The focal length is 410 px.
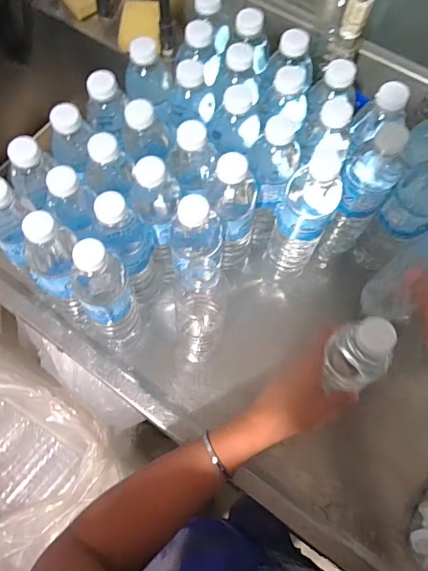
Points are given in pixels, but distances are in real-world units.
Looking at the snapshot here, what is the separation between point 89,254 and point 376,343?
273 mm

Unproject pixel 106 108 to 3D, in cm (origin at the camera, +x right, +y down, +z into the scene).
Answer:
(-12.9, -20.5, 49.5)

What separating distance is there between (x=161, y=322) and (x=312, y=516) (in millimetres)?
314

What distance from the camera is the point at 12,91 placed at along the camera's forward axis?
96.9 cm

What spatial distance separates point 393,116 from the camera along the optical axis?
492 millimetres

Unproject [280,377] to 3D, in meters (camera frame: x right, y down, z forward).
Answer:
(0.066, 0.096, 0.408)

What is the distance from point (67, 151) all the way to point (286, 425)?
1.256ft

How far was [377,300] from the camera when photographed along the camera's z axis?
0.545 m

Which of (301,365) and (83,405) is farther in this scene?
(83,405)

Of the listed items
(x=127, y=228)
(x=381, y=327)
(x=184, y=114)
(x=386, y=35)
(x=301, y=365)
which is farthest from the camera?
(x=386, y=35)

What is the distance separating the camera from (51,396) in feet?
1.563

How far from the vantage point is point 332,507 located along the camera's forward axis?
1.570 feet

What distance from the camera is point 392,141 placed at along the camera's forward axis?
46.1 centimetres

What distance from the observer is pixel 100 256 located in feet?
1.277

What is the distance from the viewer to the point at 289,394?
40.5cm

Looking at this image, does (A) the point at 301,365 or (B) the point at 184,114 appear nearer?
(A) the point at 301,365

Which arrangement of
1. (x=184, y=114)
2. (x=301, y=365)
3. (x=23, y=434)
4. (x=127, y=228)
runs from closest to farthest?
1. (x=301, y=365)
2. (x=127, y=228)
3. (x=184, y=114)
4. (x=23, y=434)

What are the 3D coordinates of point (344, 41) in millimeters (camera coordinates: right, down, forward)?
(165, -309, 568)

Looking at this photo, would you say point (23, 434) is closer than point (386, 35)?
No

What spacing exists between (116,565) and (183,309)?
32.7cm

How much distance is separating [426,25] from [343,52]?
244mm

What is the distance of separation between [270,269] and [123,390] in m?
0.273

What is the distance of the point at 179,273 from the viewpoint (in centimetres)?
56.7
